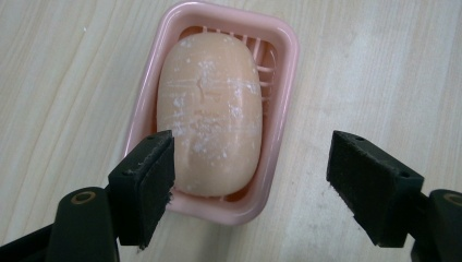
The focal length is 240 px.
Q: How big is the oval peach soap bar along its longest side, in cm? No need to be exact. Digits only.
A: 9
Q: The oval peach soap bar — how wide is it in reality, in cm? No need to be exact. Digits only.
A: 6
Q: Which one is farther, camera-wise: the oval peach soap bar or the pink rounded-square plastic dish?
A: pink rounded-square plastic dish
